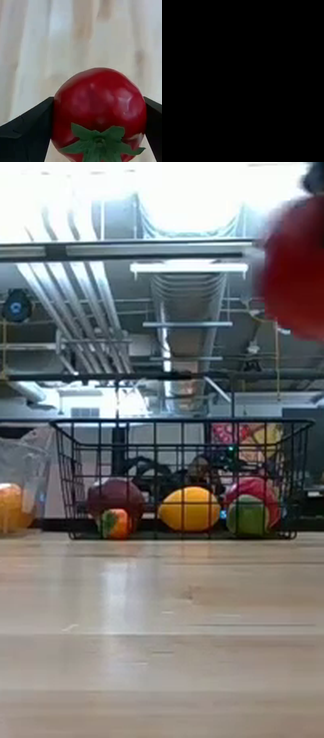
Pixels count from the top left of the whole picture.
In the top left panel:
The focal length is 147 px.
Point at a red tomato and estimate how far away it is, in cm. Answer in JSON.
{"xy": [98, 113], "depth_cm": 7.9}
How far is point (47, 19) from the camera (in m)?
0.287
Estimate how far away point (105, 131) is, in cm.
7.6
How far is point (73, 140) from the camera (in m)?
0.083
